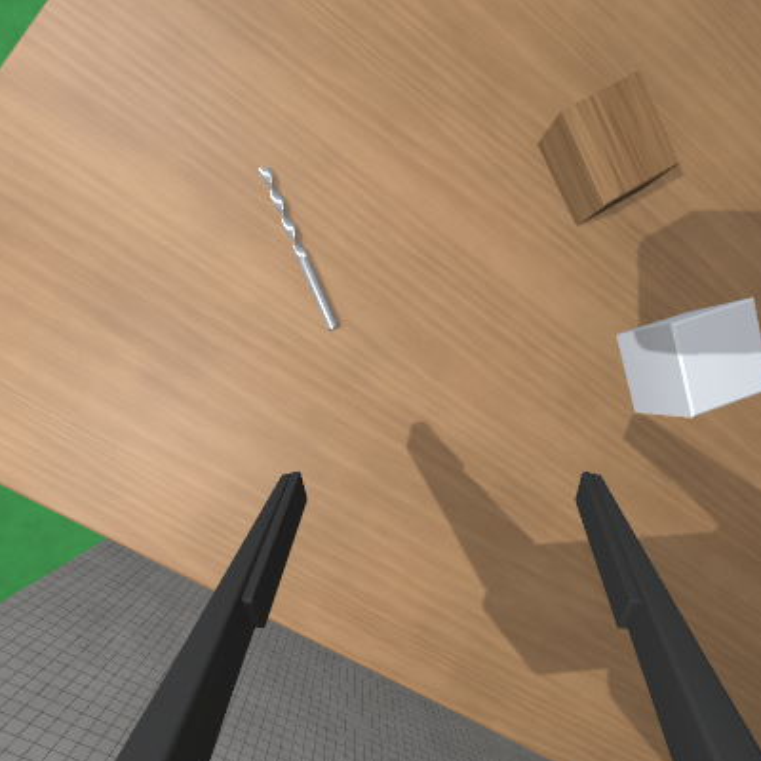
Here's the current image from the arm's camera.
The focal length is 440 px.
Q: fingers to the drill bit at (299,252) how far
Answer in m. Reply in plain English.
A: My estimate: 0.115 meters.
Q: fingers to the cube at (695,360) how far
Answer in m. Reply in plain English.
A: My estimate: 0.119 meters.
Q: fingers to the point at (208,202) how far
Answer in m. Reply in plain English.
A: My estimate: 0.145 meters.
Q: fingers to the block at (607,147) how far
Answer in m. Reply in plain English.
A: My estimate: 0.150 meters.
